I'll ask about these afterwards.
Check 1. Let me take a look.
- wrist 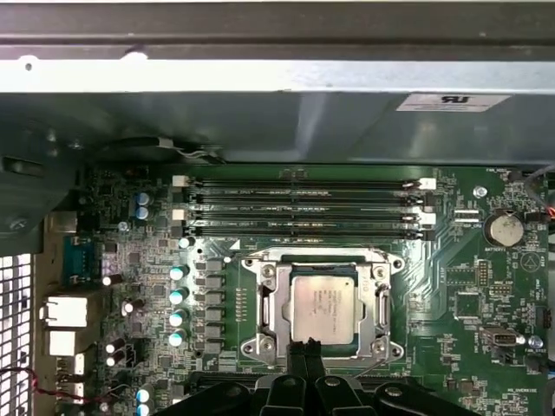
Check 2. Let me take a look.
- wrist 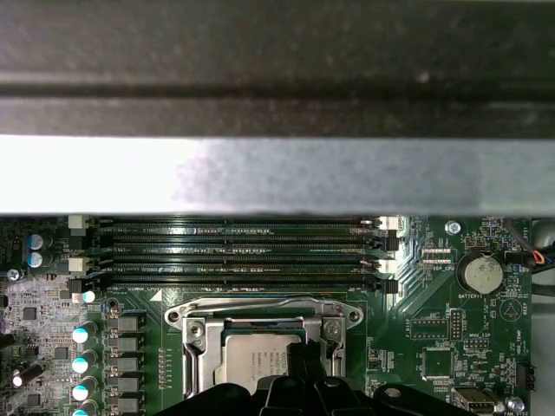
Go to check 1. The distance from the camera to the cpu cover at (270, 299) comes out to 21.2 cm.
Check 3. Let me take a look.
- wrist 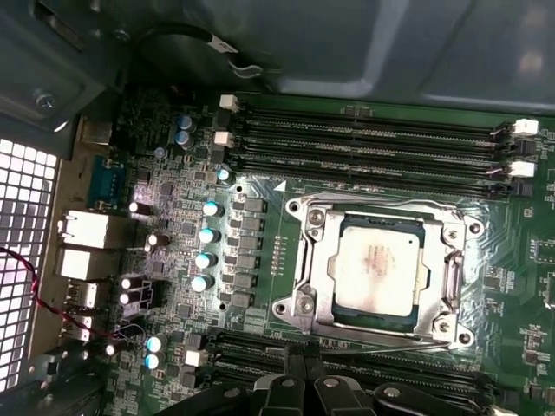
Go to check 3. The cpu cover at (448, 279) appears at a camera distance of 17.0 cm.
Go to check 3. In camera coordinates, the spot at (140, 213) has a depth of 19.4 cm.
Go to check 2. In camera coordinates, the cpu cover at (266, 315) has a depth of 17.6 cm.
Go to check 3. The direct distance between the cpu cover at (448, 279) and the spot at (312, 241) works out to 7.0 cm.
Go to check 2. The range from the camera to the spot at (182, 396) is 17.8 cm.
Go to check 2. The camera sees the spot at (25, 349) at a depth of 17.6 cm.
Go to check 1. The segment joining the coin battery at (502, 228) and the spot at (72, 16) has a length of 23.5 cm.
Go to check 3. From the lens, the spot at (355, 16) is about 13.0 cm away.
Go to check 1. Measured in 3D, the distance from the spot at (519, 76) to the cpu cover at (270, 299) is 17.2 cm.
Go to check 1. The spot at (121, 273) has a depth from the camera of 22.2 cm.
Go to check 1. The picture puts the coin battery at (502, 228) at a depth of 21.1 cm.
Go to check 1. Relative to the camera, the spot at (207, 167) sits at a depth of 22.1 cm.
